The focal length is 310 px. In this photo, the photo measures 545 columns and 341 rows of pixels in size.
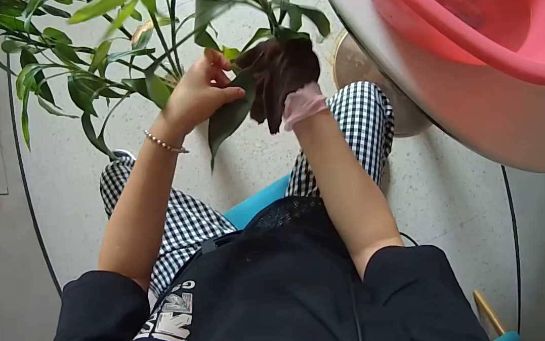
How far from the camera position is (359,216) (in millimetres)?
392

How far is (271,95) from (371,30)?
0.17 meters

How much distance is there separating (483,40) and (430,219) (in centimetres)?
102.4

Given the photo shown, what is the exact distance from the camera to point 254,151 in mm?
1087

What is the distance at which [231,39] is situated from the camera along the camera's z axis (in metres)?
1.12

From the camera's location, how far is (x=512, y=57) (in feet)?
0.56

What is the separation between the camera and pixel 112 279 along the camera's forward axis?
0.998 ft

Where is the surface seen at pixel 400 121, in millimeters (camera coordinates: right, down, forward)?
(462, -168, 1041)

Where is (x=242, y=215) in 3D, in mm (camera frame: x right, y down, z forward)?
(-63, 94, 647)

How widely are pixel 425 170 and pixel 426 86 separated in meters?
0.84

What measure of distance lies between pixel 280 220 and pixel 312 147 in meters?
0.16

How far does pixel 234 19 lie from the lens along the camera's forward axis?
109.8 centimetres

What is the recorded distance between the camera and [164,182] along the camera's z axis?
1.113 feet

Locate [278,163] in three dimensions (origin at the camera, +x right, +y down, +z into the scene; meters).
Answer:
(0.020, -0.025, 1.085)

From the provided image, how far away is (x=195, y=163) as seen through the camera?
3.650 ft

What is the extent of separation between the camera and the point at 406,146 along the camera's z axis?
1.06 m
